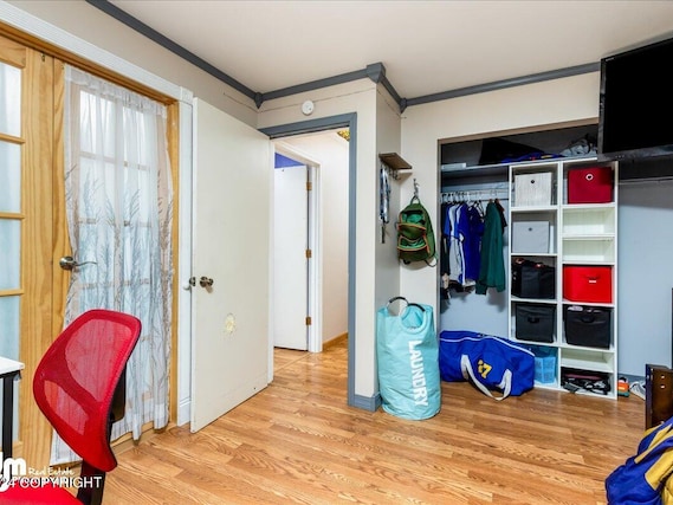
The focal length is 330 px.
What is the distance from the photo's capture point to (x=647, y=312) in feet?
8.43

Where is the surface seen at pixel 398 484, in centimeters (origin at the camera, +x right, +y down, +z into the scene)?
(30, 110, 158)

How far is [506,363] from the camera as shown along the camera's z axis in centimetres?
258

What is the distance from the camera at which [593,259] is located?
2654mm

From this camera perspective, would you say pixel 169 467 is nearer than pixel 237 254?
Yes

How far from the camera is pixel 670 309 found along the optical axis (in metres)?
2.50

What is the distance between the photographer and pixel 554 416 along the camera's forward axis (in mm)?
2202

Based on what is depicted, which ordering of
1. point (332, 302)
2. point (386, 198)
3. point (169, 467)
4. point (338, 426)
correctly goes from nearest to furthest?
point (169, 467)
point (338, 426)
point (386, 198)
point (332, 302)

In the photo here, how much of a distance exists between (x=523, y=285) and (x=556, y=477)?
1445mm

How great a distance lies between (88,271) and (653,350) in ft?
12.8

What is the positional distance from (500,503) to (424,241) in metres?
1.66

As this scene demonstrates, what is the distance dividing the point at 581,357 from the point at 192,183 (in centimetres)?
331

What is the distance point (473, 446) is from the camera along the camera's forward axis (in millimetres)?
1881

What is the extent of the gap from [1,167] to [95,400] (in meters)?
1.23

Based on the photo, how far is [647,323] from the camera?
8.43ft

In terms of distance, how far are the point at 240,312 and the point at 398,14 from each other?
6.94 ft

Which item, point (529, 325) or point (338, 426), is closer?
point (338, 426)

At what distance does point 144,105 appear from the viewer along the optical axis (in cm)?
199

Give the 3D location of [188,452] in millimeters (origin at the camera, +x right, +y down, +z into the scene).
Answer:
(-813, 1104, 1887)

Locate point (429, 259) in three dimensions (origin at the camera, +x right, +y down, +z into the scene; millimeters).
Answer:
(768, 57, 2706)

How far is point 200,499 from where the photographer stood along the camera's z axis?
1.53 metres

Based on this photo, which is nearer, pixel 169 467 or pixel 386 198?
pixel 169 467

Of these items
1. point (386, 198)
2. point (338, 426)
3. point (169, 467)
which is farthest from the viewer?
point (386, 198)
